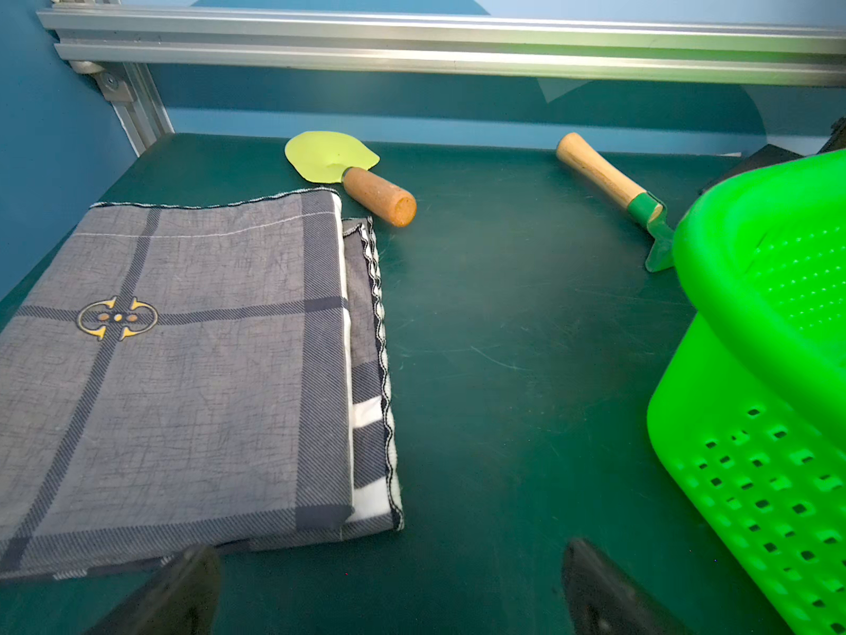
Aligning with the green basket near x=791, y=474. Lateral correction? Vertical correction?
right by 12 cm, up by 0 cm
